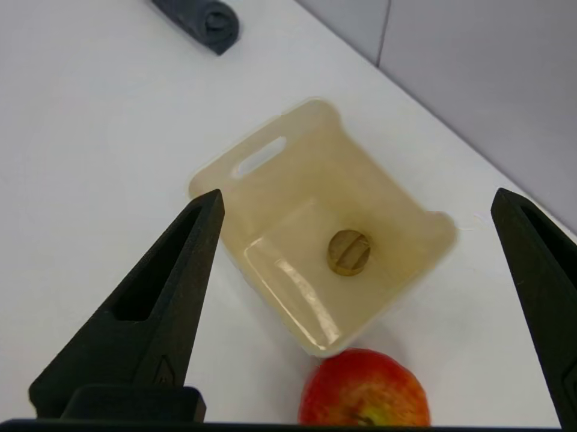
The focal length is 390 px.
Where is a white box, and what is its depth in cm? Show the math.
Location: (320, 204)
Endpoints: (249, 280), (376, 164)
Size in pixels = sqrt((376 - 249)^2 + (280 - 164)^2) = 172 px
True size ≈ 15.0 cm
Distance = focal length * true size / size in pixels = 390 * 15.0 / 172 = 34.0 cm
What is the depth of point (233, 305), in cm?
30.3
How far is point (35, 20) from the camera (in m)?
0.413
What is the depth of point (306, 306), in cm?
30.5
